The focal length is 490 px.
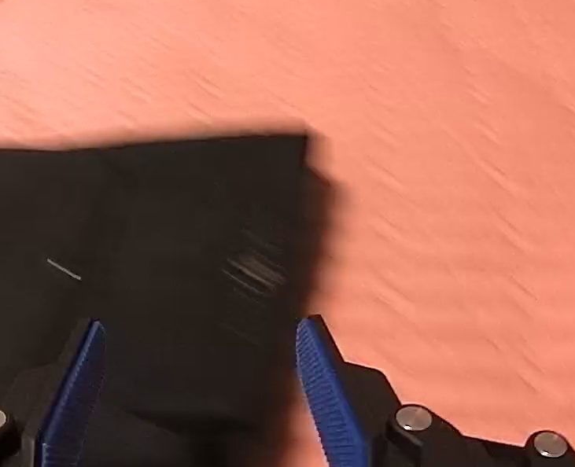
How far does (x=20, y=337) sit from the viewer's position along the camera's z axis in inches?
8.57

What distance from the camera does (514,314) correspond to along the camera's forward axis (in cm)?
18.2

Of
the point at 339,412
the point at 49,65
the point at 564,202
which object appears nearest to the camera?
the point at 339,412

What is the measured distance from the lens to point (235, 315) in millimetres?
198

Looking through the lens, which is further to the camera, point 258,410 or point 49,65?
point 49,65

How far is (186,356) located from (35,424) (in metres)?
0.12

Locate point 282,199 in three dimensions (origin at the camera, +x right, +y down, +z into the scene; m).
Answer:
(-0.002, -0.017, 0.235)

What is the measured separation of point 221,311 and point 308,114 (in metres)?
0.14

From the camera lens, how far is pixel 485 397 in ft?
0.54

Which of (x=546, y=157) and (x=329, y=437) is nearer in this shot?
(x=329, y=437)

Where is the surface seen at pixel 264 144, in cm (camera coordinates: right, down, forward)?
(-1.2, -4.8, 25.9)

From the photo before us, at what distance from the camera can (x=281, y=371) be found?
187 mm

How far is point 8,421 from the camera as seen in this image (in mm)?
70

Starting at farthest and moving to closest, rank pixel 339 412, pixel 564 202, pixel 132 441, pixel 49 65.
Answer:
pixel 49 65, pixel 564 202, pixel 132 441, pixel 339 412

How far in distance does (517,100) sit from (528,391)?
176mm

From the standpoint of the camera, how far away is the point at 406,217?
22.4 cm

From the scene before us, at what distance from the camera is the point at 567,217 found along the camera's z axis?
20.4 cm

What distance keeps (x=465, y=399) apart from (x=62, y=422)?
141 millimetres

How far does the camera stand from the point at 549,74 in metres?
0.27

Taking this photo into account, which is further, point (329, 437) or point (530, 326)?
point (530, 326)

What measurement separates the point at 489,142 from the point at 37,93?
15.52 inches

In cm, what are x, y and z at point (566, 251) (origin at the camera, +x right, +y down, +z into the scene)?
(12.8, 1.0, 19.3)

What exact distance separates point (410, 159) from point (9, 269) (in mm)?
236
